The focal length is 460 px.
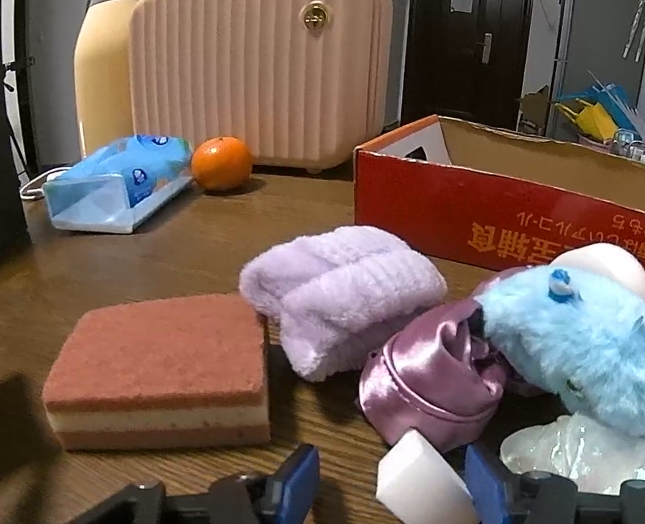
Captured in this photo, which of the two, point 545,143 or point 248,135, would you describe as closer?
point 545,143

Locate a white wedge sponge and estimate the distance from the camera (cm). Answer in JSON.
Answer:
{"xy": [424, 494], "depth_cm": 13.0}

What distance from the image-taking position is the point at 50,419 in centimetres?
16.5

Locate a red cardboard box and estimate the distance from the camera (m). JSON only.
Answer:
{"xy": [517, 213], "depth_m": 0.284}

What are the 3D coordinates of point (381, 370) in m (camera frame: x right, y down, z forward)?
(0.022, 0.040, 0.168)

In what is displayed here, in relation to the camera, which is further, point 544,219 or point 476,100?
point 476,100

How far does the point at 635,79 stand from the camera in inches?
87.74

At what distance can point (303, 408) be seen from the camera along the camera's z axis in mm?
197

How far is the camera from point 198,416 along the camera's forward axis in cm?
16.9

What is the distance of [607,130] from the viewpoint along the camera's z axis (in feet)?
6.812

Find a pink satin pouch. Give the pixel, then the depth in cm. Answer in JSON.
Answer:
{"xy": [429, 376], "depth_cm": 15.3}

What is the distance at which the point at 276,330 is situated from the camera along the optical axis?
0.250 m

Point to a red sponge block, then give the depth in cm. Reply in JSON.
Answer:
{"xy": [162, 345], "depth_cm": 18.9}

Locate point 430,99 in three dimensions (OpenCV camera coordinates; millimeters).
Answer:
(1050, -1717, 4542)

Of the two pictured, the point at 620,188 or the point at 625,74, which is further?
the point at 625,74

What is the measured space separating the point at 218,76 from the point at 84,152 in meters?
0.276

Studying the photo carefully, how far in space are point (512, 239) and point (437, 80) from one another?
15.213 feet

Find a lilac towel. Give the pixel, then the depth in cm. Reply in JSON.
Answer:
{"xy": [343, 288], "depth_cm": 18.1}

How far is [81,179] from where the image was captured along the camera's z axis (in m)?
0.369

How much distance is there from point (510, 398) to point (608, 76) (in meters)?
2.930

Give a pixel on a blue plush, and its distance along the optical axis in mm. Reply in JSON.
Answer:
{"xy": [580, 345], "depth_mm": 114}

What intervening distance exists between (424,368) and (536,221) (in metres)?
0.175

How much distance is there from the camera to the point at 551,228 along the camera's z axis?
0.907 feet
